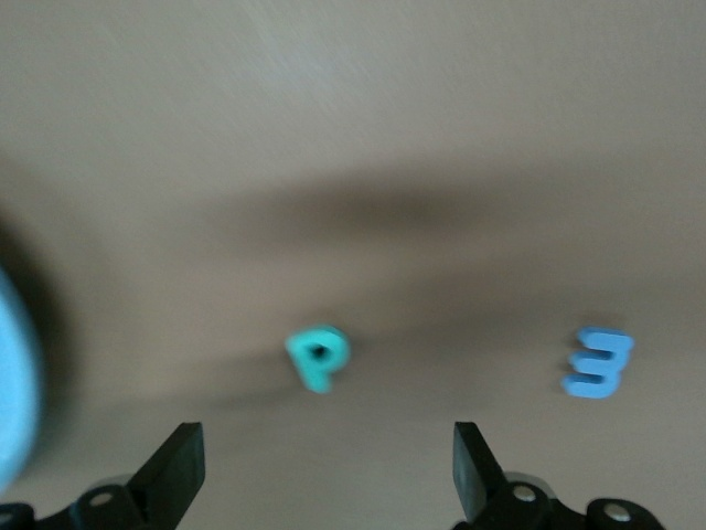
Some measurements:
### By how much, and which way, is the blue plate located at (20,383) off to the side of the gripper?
14cm to the left

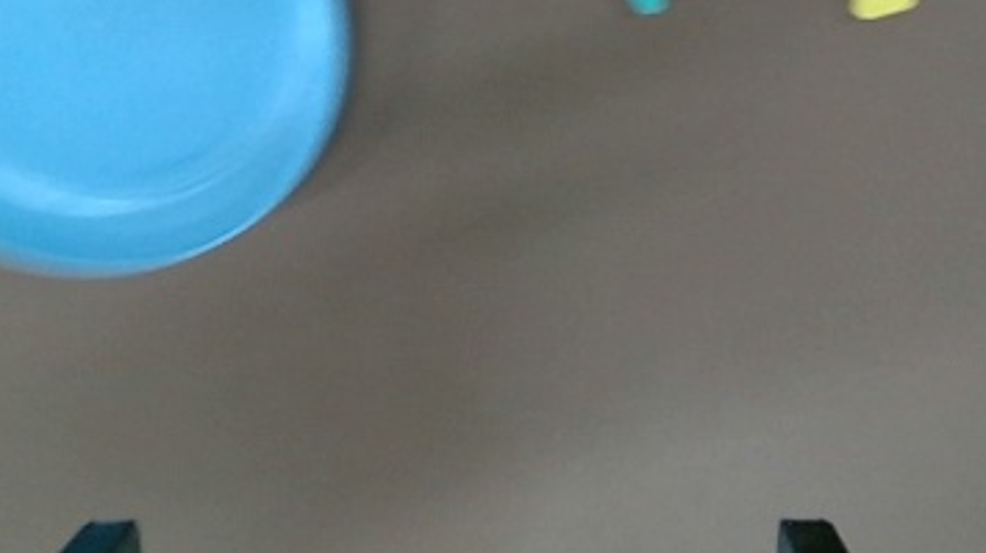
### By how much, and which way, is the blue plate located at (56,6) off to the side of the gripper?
17cm to the left

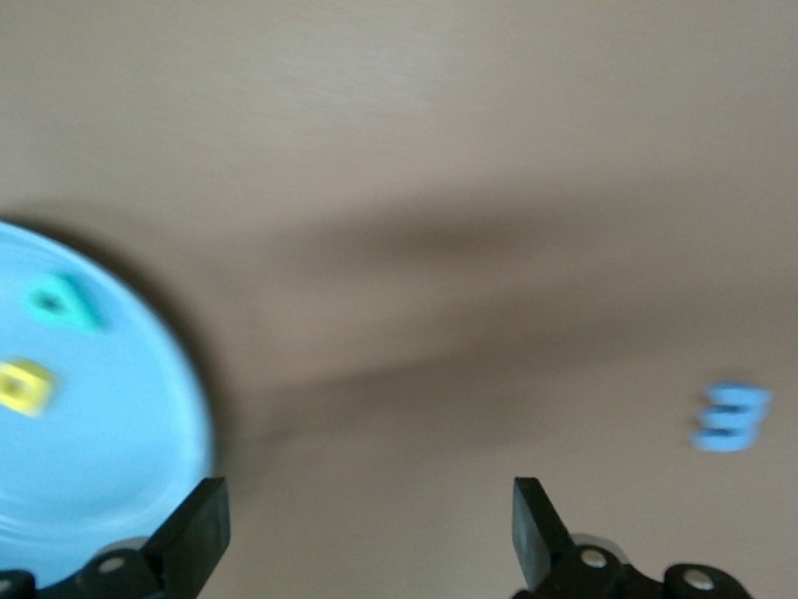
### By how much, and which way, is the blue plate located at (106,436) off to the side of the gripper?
14cm to the left

